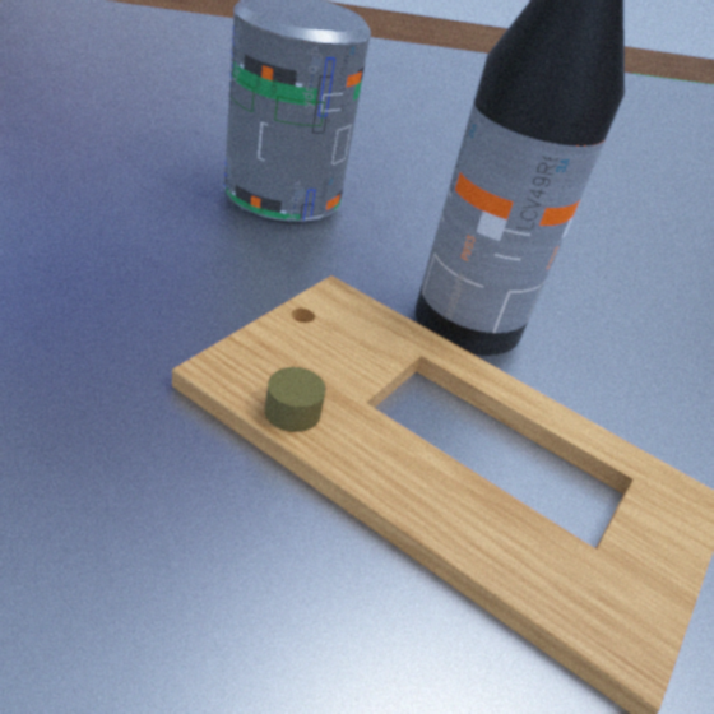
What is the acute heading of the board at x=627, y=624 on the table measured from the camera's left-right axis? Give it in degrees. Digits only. 36
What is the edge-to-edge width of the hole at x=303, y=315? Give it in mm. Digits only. 12
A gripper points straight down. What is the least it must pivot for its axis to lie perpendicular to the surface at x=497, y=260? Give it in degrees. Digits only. 90
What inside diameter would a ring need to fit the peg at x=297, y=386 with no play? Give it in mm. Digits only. 23
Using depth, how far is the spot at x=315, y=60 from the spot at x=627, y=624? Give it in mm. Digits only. 290
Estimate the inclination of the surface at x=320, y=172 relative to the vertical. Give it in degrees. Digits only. 0
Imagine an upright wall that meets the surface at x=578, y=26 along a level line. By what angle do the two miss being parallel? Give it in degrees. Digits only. 24
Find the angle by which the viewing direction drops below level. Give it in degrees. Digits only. 39
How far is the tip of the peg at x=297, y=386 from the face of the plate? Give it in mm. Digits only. 14
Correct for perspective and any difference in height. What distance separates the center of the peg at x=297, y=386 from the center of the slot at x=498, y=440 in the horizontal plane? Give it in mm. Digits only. 86
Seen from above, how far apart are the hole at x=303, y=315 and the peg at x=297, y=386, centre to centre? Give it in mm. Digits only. 66
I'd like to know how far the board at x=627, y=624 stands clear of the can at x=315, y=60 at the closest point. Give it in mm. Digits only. 65
